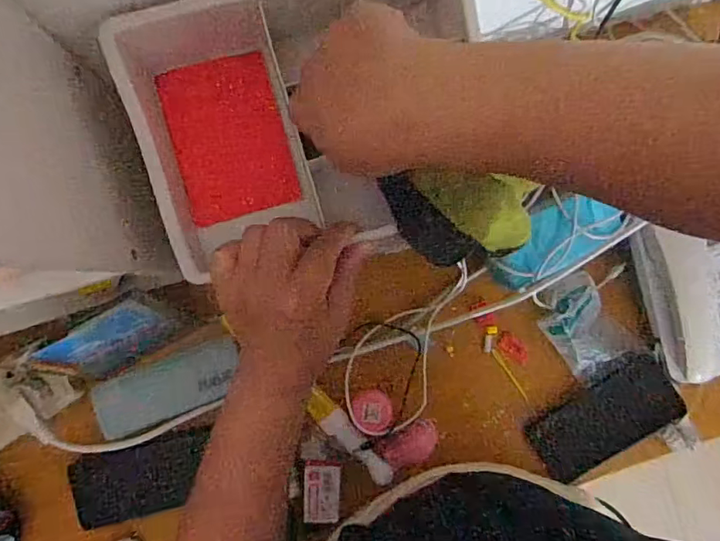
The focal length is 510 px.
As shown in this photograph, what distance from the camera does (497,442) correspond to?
59.9 cm

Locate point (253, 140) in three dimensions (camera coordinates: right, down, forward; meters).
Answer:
(-0.077, -0.094, 0.371)

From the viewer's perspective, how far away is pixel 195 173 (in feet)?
1.203

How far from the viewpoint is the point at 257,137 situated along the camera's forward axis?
37.1 cm

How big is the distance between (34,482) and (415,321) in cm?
56.3

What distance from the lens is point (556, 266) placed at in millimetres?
531

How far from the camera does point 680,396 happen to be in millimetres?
582

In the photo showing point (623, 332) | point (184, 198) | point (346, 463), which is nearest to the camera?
point (184, 198)

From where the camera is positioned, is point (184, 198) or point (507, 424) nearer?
point (184, 198)

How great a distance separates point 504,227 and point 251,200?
20.4 cm

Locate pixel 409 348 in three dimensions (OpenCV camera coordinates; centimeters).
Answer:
(5.4, 8.7, 57.1)

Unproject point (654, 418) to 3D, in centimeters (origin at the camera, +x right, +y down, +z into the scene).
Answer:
(33.8, 17.0, 59.1)

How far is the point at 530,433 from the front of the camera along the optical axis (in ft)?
1.960

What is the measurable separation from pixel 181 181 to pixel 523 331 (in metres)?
0.423

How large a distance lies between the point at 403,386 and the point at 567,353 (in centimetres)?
18.5

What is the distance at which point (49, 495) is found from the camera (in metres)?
0.688

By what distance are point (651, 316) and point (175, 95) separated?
1.771 feet

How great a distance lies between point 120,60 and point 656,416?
632 mm

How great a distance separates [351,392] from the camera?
0.561 m

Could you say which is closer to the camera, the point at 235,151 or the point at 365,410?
the point at 235,151

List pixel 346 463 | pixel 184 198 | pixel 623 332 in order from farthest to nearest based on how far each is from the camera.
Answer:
pixel 623 332
pixel 346 463
pixel 184 198

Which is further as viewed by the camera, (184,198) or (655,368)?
(655,368)

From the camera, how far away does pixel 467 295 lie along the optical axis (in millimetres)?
598
